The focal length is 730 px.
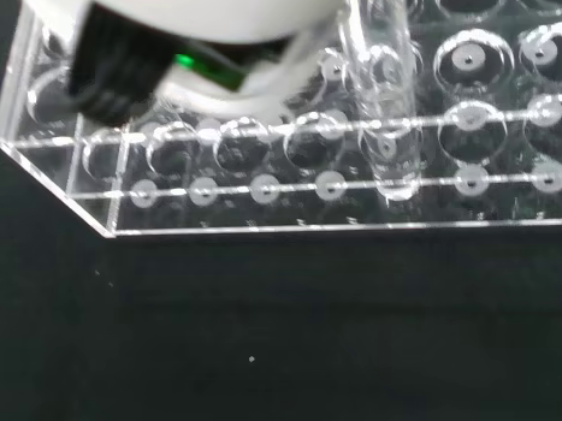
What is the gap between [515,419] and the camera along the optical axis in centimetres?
22.0

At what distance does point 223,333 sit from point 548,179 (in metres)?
0.12

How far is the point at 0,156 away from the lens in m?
0.30

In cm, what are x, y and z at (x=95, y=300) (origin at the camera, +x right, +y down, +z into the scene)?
(-6.8, 3.3, 26.7)

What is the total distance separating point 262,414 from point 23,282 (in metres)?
0.11

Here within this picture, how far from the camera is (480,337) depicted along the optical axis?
0.760ft

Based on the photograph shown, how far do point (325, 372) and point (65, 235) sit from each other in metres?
0.12

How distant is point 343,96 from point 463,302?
0.09 meters

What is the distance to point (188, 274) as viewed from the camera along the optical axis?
262 millimetres

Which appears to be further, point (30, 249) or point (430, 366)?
point (30, 249)

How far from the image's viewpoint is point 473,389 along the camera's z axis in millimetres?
226

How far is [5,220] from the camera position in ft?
0.95

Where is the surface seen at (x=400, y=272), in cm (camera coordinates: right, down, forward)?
(4.0, 2.1, 24.6)

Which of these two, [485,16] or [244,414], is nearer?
[244,414]

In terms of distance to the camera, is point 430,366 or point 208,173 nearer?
point 430,366

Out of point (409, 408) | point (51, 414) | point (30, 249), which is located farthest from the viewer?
point (30, 249)

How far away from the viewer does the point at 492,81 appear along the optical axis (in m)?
0.26

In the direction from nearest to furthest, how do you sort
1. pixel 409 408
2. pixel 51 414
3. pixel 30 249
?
pixel 409 408 → pixel 51 414 → pixel 30 249

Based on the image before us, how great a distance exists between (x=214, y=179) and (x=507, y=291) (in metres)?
0.11

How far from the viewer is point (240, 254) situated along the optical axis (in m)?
0.26

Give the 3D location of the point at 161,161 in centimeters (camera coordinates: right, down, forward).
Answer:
(-4.6, -1.9, 28.0)

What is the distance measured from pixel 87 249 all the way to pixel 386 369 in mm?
120

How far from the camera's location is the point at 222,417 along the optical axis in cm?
24.0
